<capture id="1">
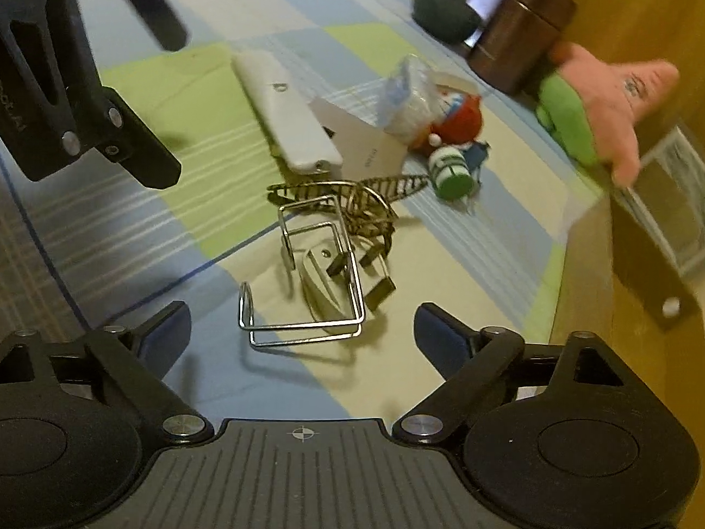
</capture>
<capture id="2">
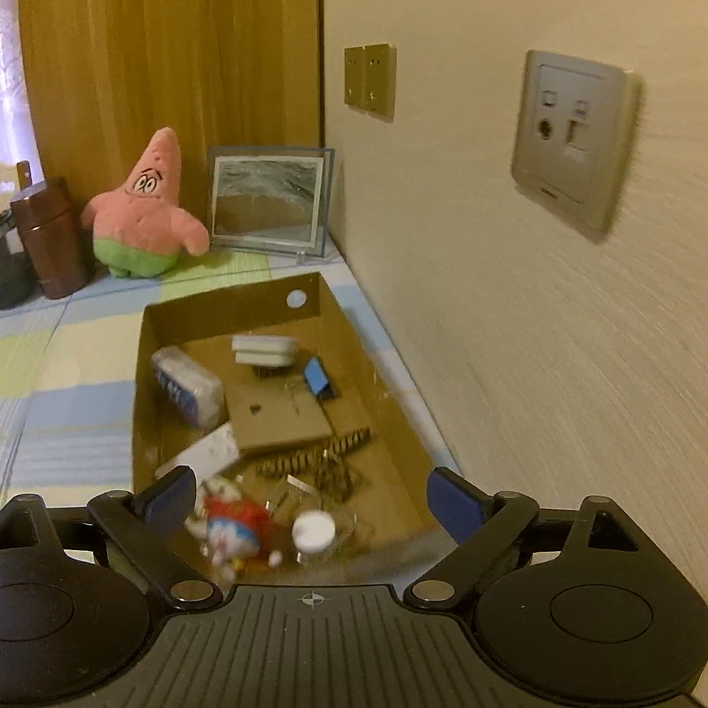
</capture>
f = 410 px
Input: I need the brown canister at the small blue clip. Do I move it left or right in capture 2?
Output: right
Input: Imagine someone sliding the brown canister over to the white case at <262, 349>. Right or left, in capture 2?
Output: right
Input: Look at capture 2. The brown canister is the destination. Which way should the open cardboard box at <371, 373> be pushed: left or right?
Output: left
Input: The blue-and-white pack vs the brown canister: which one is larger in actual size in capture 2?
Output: the brown canister
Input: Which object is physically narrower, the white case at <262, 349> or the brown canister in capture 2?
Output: the white case
